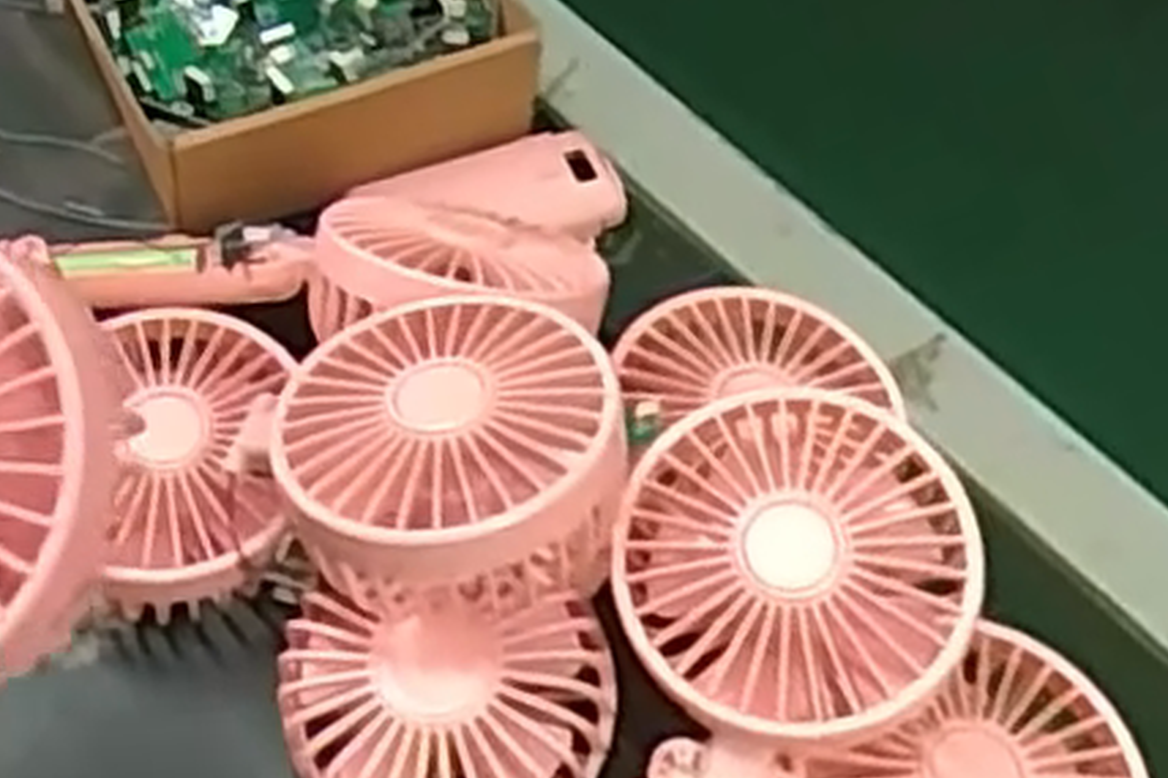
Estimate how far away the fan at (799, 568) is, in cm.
41.7
